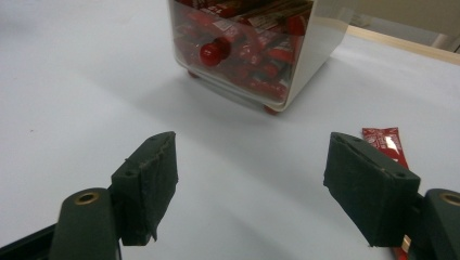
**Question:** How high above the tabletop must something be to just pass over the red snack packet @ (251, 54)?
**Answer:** 6.1 centimeters

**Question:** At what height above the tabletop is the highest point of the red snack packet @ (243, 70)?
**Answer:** 4.6 centimeters

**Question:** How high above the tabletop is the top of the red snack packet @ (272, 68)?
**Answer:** 5.7 centimeters

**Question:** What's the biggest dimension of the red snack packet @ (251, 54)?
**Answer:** 2.4 centimeters

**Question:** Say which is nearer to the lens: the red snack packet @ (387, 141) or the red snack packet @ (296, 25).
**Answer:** The red snack packet @ (296, 25)

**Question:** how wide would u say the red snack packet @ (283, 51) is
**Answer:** 1.6 centimeters

